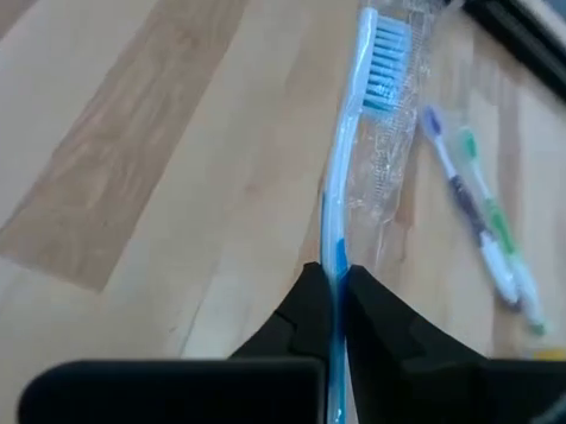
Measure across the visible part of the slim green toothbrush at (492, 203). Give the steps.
Real size ≈ 18.4 cm
Opposite edges: (463, 127), (543, 333)
Size in the image = sqrt((543 - 463)^2 + (333 - 127)^2) = 221 px
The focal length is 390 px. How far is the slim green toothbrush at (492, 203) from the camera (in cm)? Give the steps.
Depth = focal length * real size / size in the image = 390 * 18.4 / 221 = 32.5 cm
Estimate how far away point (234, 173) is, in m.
0.221
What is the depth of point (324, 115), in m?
0.270
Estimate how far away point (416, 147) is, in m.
0.311
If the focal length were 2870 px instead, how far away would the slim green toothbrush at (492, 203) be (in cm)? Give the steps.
Depth = focal length * real size / size in the image = 2870 * 18.4 / 221 = 239.0 cm
